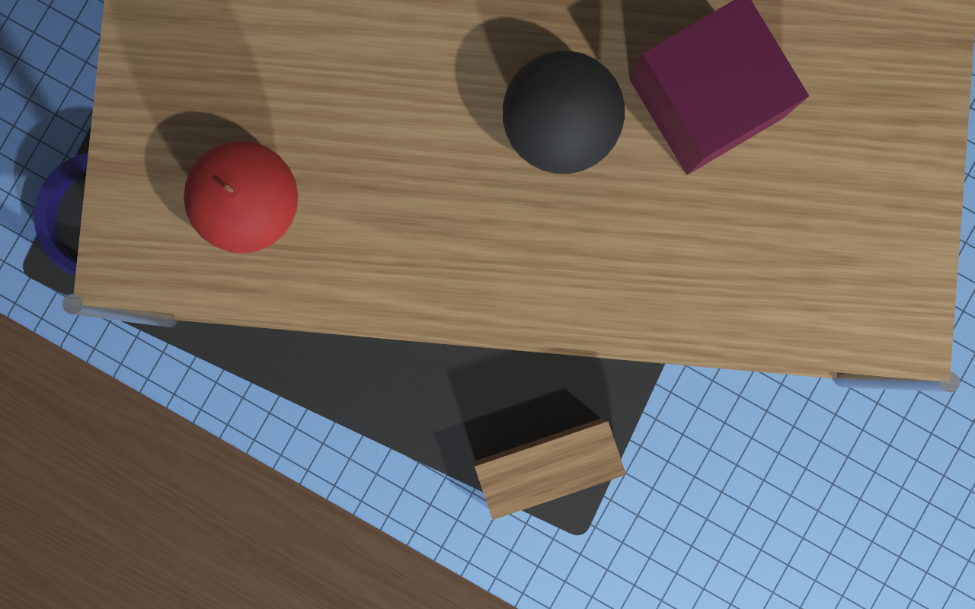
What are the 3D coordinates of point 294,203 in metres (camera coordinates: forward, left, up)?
(0.722, 0.105, 0.055)

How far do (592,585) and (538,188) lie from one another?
13.83 inches

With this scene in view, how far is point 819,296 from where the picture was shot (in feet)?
2.47

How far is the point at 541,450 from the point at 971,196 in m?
0.38

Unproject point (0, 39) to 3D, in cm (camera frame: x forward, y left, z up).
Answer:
(99.3, 36.4, 19.8)

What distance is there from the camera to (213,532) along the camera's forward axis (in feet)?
5.54

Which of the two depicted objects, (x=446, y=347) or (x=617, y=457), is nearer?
(x=617, y=457)

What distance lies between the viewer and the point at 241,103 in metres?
0.76

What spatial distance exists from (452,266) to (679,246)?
129 millimetres

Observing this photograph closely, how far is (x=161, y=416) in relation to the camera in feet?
5.57

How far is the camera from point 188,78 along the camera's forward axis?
0.76m

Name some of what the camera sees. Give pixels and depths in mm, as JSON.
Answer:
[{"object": "ball", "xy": [563, 112], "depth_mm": 691}]

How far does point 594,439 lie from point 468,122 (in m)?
0.27

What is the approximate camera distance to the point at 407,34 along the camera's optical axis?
0.76 meters

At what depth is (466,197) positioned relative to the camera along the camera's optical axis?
2.479ft

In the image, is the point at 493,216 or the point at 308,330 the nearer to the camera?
the point at 493,216

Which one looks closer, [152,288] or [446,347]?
[152,288]

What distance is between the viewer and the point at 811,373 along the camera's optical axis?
973mm
